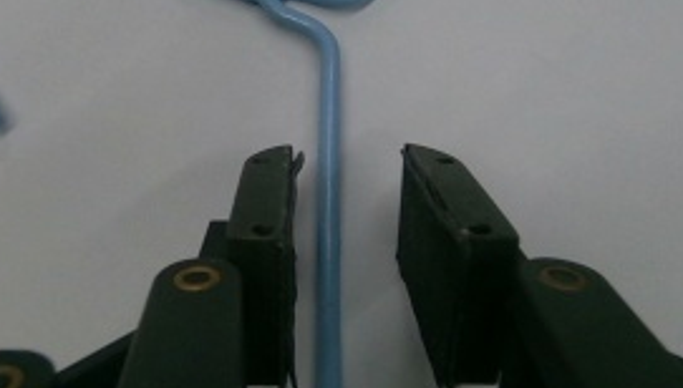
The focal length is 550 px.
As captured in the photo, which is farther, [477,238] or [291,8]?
[291,8]

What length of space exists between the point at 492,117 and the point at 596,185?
2.5cm

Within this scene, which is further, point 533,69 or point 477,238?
point 533,69

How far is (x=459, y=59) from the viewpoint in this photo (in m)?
0.123

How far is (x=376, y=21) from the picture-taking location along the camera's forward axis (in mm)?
126

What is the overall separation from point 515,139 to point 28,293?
10.6 centimetres

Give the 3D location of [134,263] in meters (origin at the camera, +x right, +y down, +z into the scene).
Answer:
(-0.042, 0.014, 0.110)

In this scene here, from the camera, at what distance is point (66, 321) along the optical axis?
10.6 cm

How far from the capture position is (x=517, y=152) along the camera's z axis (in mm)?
118

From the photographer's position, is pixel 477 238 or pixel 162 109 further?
pixel 162 109

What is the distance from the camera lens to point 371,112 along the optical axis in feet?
0.393

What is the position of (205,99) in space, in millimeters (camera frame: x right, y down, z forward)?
(-31, -21, 119)

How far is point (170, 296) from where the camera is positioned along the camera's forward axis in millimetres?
59

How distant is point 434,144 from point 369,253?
0.089 ft

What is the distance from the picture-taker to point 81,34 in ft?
0.403

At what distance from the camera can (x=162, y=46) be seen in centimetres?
12.3

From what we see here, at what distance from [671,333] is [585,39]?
0.063 meters

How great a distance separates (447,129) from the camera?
4.69 inches

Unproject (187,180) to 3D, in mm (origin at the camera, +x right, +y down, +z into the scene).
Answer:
(-33, -3, 115)

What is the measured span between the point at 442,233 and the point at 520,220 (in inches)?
1.79
